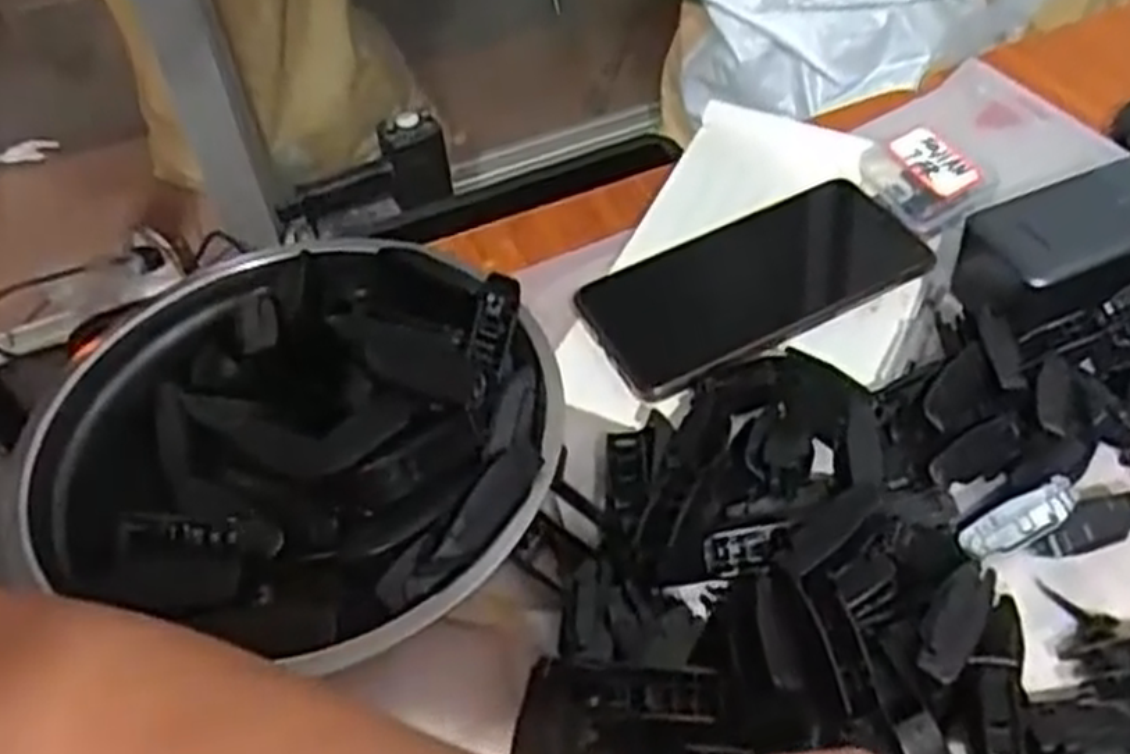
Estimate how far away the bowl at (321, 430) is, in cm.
43.2
